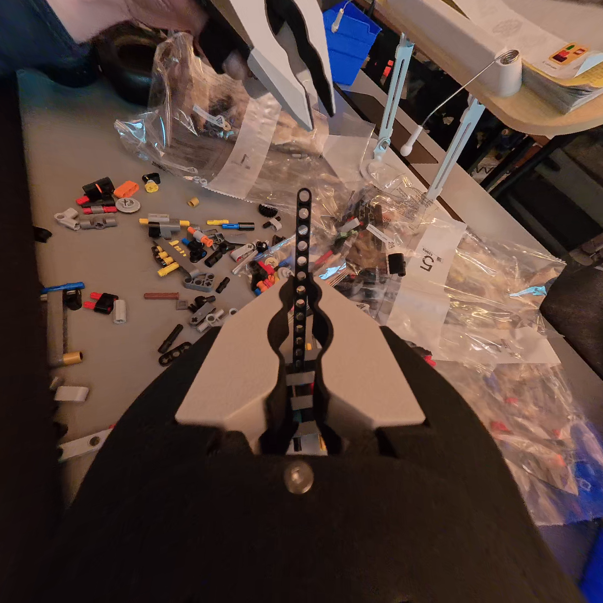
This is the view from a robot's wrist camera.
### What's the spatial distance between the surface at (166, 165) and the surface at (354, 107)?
about 46.8 centimetres

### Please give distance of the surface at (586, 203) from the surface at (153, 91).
about 131.4 centimetres

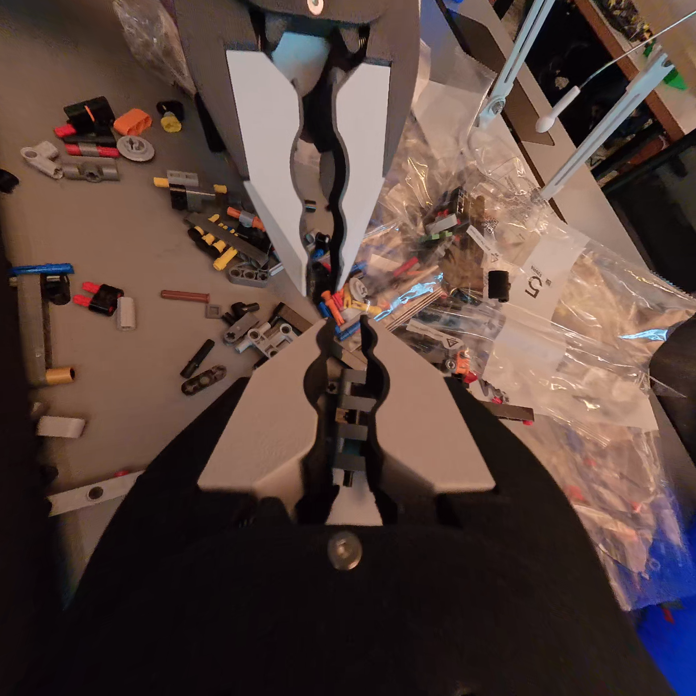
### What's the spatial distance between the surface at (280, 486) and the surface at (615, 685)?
about 5.8 centimetres

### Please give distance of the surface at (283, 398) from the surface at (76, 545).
about 11.9 centimetres

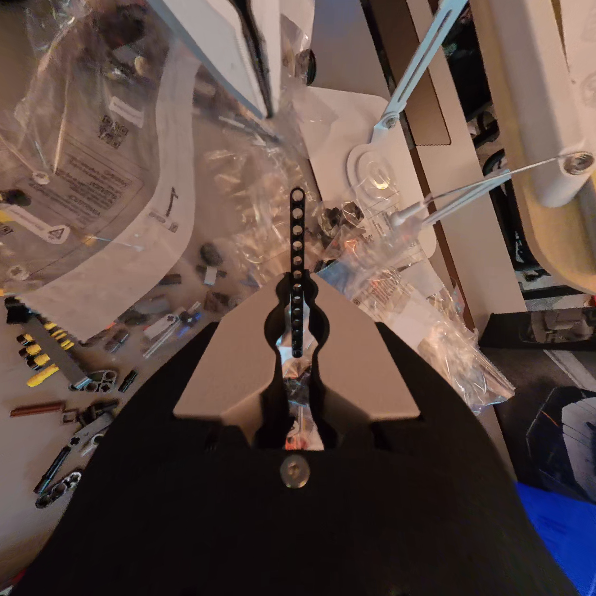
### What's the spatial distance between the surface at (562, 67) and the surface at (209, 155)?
about 23.4 centimetres

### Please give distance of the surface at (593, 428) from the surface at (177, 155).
about 49.1 centimetres

